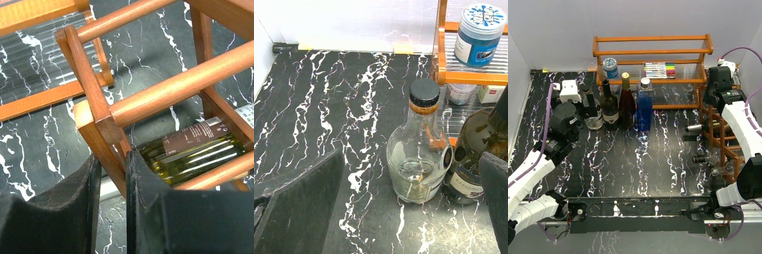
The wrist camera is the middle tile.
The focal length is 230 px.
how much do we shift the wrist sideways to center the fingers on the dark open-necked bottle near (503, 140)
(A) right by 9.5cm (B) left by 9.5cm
(A) right by 9.5cm
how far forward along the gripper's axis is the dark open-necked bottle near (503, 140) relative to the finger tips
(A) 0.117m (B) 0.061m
(B) 0.061m
